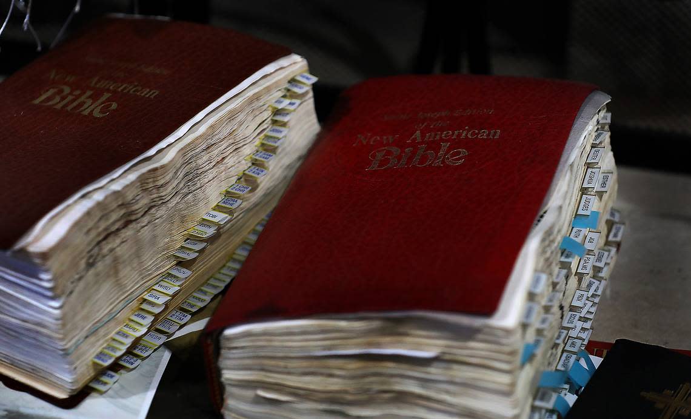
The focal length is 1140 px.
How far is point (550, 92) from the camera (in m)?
0.658
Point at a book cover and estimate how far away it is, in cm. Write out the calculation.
Location: (410, 200)
Opposite edges: (211, 329), (592, 86)
Apparent size = √((592 - 211)² + (329 - 86)²) = 452 px
Physical size ≈ 23.5 cm
Distance = focal length × physical size / apparent size = 1140 × 23.5 / 452 = 59.3 cm
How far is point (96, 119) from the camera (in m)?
0.618
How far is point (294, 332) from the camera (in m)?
0.545
